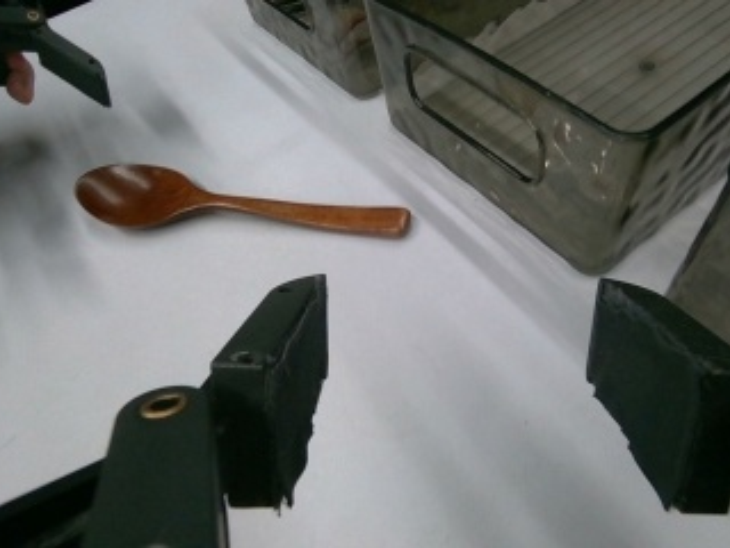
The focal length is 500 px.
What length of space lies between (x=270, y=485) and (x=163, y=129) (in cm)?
30.5

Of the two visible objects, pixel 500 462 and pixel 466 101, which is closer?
pixel 500 462

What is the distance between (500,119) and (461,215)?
0.066 metres

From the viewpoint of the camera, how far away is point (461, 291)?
21.0 cm

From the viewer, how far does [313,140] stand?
28.8 cm

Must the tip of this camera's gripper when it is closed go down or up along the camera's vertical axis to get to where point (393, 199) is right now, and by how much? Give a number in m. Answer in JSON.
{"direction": "up", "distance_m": 0.044}

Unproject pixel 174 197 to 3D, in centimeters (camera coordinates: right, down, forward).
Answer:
(-9.8, -4.0, 26.8)

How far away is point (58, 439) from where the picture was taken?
217 millimetres

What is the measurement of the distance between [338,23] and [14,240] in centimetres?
21.8

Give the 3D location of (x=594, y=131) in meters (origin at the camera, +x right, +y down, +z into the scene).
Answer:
(0.071, -0.044, 0.148)

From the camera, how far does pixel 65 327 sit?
0.251 meters

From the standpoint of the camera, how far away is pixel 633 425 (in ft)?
0.269

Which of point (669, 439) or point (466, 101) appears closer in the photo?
point (669, 439)

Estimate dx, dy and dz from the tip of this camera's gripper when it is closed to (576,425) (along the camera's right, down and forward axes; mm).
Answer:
(56, 47, 58)

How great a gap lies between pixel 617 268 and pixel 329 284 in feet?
0.410

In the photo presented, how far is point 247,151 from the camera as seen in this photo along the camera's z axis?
29.6 centimetres

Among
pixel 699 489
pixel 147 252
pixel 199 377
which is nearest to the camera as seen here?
pixel 699 489

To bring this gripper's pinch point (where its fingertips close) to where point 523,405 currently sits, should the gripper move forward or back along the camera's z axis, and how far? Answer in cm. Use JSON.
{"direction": "forward", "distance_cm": 6.7}

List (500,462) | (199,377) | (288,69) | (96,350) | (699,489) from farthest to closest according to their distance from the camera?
(288,69)
(96,350)
(199,377)
(500,462)
(699,489)

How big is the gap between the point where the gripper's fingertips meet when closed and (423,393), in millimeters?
88

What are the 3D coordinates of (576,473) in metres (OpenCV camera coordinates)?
(0.071, 0.068, 0.161)

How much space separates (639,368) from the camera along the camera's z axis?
0.261 ft

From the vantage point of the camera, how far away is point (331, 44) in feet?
0.927

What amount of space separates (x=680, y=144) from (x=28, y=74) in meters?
0.308

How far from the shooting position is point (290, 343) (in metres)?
0.077

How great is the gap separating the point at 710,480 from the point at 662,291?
14.2cm
